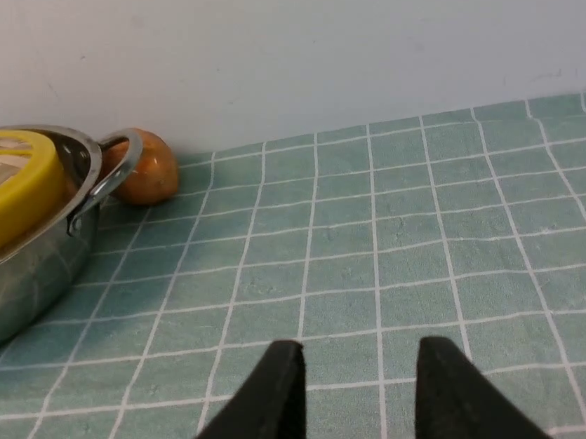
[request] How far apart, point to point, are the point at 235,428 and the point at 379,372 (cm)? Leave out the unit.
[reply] 26.4
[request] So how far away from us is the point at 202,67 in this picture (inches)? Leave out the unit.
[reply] 22.5
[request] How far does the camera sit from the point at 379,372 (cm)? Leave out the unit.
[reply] 33.7
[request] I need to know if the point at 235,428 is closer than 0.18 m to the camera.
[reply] Yes.
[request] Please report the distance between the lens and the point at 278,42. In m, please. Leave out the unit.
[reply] 0.553
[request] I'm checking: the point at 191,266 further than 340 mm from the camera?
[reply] Yes.
